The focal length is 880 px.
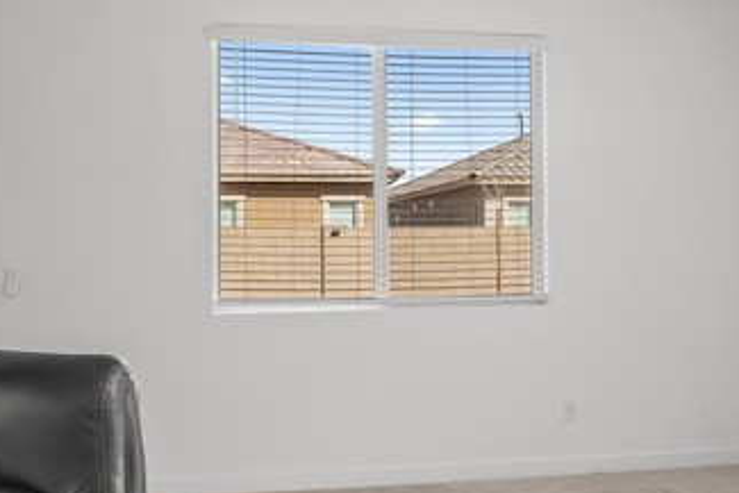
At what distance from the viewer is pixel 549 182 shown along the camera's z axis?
473 centimetres

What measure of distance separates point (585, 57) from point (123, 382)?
3.80 meters

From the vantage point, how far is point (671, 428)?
15.9 feet

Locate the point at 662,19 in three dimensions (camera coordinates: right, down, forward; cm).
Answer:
(162, -126, 483)

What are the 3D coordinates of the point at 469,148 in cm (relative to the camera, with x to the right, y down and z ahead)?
(54, -53, 477)

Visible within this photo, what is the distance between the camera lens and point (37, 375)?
1.61 meters

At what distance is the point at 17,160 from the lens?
426cm

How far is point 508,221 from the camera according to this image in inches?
189

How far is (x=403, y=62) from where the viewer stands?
4695 mm

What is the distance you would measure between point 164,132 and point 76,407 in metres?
3.01

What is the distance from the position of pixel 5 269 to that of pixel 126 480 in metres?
3.04

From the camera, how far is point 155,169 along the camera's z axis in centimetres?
437

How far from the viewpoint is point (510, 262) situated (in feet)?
15.7

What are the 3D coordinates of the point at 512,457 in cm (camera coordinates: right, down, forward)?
(76, 112, 469)

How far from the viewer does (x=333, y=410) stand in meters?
4.53

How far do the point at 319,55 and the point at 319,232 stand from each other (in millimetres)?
926

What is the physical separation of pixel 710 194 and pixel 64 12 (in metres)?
3.53

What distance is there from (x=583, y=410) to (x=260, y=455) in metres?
1.73
